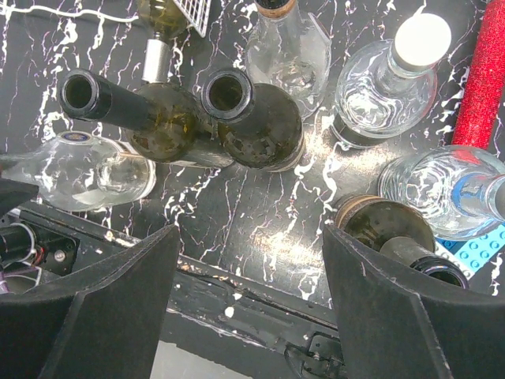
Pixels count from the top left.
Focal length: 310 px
which closer to fingertip, the dark bottle at (260, 132) or the wine bottle at (83, 171)
=> The answer is the dark bottle.
